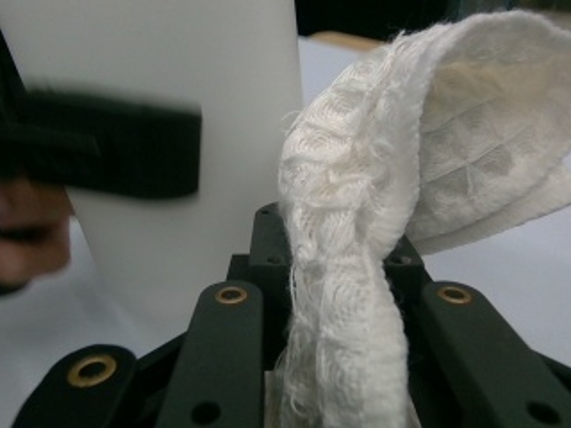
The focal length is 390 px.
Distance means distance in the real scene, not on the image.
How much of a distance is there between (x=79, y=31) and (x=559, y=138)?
0.126 metres

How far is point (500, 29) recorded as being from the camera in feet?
0.271

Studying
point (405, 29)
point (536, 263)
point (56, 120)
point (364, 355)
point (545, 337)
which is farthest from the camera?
point (405, 29)

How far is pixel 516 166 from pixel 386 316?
0.075m

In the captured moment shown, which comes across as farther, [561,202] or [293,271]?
[561,202]

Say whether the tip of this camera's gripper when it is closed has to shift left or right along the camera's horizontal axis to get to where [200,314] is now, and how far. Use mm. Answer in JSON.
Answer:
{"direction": "left", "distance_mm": 24}

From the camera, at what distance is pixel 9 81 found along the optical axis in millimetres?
132

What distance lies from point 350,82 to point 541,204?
0.241 feet

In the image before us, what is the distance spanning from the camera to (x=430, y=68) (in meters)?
0.076

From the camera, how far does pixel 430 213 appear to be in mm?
127

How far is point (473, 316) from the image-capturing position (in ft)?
0.213

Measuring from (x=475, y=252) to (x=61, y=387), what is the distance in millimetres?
235

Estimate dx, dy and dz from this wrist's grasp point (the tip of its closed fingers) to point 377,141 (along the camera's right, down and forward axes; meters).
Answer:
(0.009, -0.021, -0.033)

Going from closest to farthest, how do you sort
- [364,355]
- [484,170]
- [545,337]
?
[364,355], [484,170], [545,337]

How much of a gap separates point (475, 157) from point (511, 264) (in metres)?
0.145

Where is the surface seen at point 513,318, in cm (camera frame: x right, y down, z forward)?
(11.9, 5.5, 20.1)

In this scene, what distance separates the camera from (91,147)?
8.7 centimetres

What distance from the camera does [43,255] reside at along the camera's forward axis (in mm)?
159

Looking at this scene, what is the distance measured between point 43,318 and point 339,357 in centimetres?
23.0

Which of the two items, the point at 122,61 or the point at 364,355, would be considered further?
the point at 122,61

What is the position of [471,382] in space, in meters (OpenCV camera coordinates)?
(0.025, 0.023, 0.052)

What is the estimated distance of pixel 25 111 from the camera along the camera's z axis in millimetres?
85

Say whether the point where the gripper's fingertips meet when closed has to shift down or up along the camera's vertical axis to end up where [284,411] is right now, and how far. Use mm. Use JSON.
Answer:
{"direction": "down", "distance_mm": 31}

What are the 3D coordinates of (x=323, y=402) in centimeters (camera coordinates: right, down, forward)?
(0.6, 3.1, 6.3)

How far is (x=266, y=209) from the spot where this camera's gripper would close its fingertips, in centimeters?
2.0

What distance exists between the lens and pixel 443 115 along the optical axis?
0.107 meters

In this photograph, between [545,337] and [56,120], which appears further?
[545,337]
